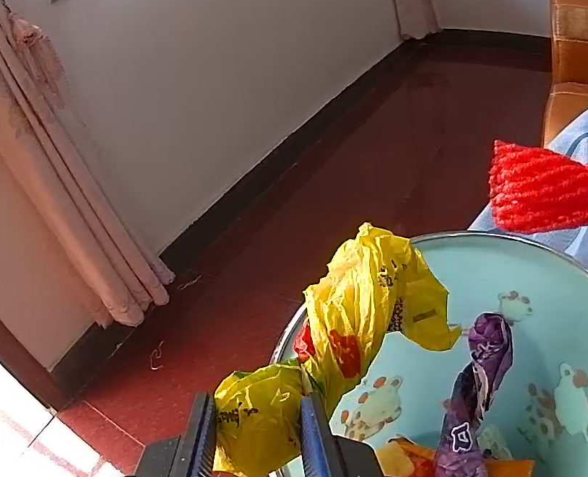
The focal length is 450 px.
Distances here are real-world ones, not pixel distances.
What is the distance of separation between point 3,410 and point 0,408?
2.0 cm

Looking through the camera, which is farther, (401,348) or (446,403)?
(446,403)

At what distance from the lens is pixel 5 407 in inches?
41.59

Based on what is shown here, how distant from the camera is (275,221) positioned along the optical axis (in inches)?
56.87

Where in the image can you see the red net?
(581,191)

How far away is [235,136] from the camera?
1.423 metres

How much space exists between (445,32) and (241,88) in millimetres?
1679

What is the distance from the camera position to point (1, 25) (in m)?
0.630

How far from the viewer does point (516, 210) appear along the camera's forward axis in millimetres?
207

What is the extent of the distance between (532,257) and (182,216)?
1.141 metres

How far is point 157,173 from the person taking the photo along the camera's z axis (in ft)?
3.881

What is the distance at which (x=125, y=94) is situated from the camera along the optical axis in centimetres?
104.5

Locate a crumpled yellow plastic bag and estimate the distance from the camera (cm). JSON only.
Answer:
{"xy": [357, 321], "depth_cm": 14.1}

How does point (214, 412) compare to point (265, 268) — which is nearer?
point (214, 412)

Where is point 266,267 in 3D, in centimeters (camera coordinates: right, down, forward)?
(-7.9, 8.2, 127.1)

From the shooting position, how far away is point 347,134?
1.835m

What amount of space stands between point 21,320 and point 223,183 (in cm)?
76.0

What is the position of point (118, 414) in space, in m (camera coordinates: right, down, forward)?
(-0.424, 0.422, 0.960)

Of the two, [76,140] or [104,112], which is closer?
[76,140]

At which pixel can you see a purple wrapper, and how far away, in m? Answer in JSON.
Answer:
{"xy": [480, 393], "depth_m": 0.290}
